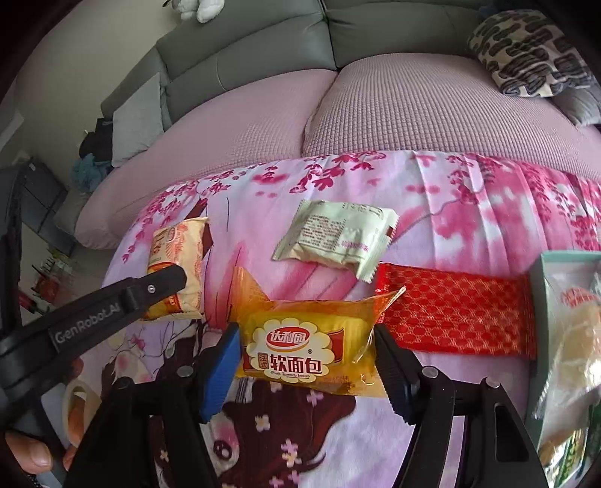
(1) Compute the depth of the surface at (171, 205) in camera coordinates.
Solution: About 30.2 cm.
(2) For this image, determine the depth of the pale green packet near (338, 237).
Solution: About 16.3 cm.
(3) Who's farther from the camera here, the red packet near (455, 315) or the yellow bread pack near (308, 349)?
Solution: The red packet.
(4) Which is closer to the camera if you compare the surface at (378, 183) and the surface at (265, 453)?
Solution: The surface at (265, 453).
